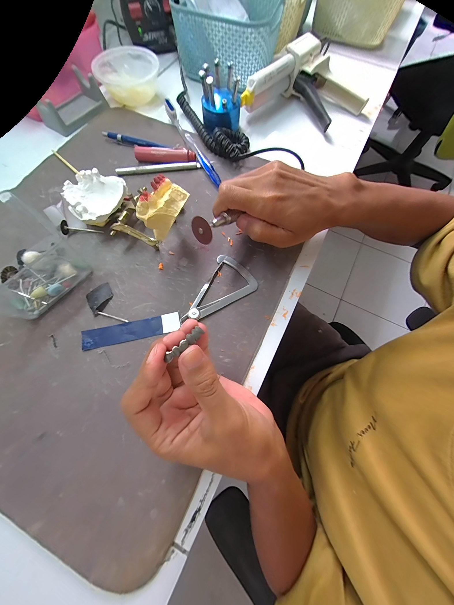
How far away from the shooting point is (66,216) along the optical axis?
257 mm

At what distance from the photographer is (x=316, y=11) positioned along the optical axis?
425mm

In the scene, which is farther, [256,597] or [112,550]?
[256,597]

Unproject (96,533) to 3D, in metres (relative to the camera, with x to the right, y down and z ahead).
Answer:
(-0.105, 0.187, 0.167)

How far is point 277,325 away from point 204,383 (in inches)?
5.07

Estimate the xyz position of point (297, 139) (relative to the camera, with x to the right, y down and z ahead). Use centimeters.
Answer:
(13.2, -30.4, 38.6)

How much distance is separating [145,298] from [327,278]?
3.108 feet

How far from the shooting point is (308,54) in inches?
13.01

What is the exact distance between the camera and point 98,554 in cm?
16.3

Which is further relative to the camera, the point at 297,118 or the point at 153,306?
the point at 297,118

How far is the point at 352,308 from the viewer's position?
1063 mm

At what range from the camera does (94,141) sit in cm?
32.5

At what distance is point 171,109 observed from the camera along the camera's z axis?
0.32m

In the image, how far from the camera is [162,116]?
13.58 inches

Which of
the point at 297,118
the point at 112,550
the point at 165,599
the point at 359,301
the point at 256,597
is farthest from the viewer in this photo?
the point at 359,301

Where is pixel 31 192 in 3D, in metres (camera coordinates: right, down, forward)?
(-0.271, -0.153, 0.286)

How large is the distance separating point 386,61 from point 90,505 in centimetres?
83.6

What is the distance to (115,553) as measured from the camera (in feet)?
0.54

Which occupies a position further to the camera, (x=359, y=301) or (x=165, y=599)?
(x=359, y=301)

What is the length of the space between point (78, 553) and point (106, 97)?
58.9cm

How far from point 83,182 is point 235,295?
231 mm

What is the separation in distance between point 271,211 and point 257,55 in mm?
326

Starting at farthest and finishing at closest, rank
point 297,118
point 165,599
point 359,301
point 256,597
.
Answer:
point 359,301
point 297,118
point 256,597
point 165,599
